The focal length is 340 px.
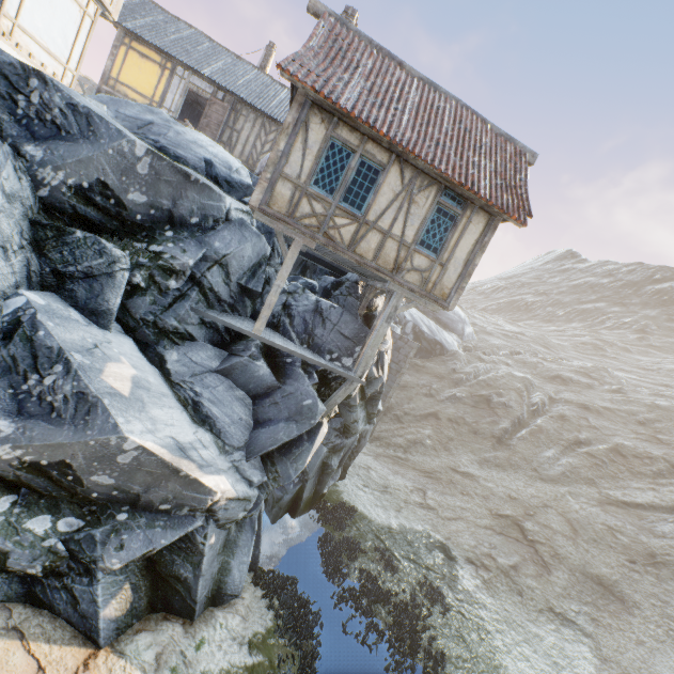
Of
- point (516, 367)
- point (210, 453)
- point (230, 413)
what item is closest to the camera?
point (210, 453)

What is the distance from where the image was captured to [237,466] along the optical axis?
8823mm

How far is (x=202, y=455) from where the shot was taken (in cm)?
772

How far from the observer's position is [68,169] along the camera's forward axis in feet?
21.5

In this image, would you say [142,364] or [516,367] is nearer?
[142,364]

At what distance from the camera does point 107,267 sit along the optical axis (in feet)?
23.5

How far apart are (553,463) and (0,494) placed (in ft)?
92.9

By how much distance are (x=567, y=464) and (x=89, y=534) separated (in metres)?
27.2

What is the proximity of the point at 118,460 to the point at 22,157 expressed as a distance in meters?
5.69

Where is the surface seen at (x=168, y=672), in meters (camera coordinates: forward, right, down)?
(6.54, -3.24, 6.43)

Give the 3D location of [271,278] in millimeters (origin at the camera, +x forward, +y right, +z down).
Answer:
(11582, -2209, -1984)

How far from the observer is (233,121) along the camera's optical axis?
18818 mm

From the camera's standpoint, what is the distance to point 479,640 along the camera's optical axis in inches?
450

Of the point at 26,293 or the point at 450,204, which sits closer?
the point at 26,293

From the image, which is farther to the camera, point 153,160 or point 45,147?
point 153,160

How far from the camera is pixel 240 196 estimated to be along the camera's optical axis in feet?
34.5

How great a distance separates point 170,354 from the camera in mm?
8868

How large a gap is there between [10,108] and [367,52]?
28.9 feet

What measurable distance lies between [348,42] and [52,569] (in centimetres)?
1423

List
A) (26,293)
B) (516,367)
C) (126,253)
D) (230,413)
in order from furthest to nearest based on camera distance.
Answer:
(516,367) → (230,413) → (126,253) → (26,293)

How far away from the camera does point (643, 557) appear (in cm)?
1673

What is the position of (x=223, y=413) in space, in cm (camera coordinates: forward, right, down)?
(903, -299, 203)

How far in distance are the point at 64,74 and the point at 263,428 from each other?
1317 centimetres
